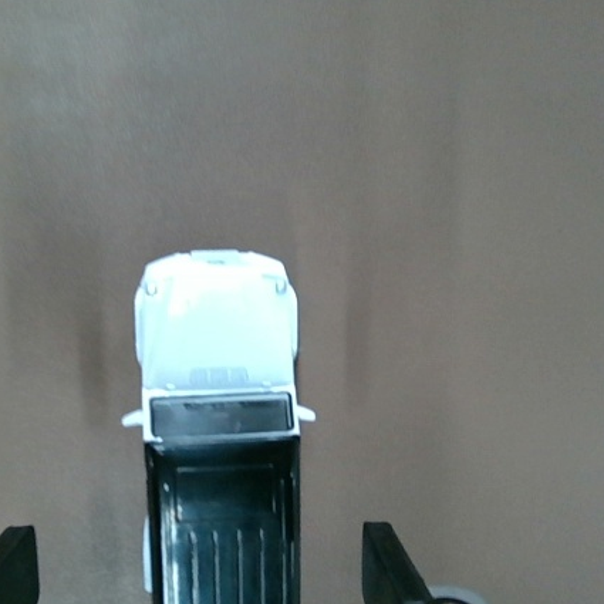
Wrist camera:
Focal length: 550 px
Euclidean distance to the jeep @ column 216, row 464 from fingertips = 29 millimetres.
